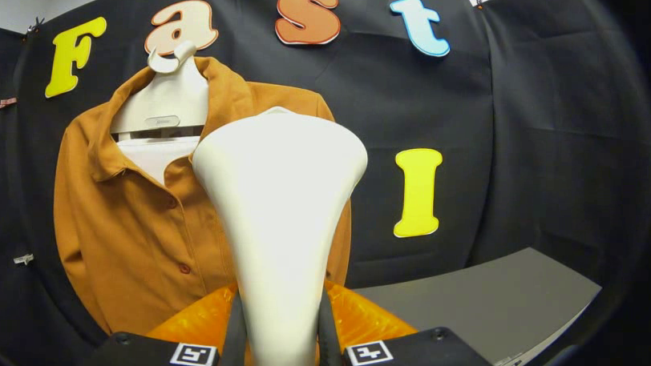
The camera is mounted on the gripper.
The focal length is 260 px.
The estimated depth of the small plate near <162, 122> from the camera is twenty-five centimetres.
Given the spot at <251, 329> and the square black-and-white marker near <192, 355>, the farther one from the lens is the spot at <251, 329>.
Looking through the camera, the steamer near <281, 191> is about twelve centimetres away.
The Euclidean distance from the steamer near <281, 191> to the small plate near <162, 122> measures twenty-three centimetres.
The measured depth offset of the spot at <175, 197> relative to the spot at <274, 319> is fourteen centimetres.
